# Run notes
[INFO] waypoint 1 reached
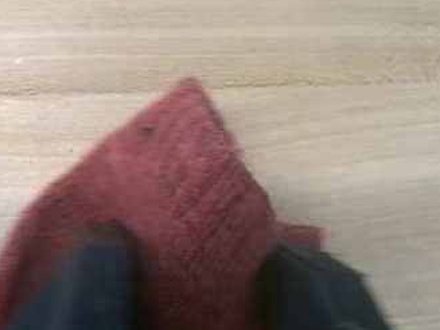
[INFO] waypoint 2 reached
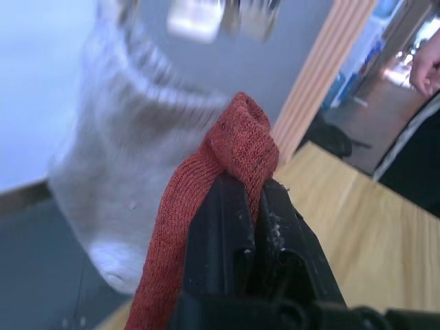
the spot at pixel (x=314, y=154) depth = 0.468m.
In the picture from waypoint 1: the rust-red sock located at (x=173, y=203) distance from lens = 0.095m.
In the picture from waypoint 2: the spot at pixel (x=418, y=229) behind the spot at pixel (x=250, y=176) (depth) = 0.277m.
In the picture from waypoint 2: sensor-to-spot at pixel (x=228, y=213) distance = 0.065m.
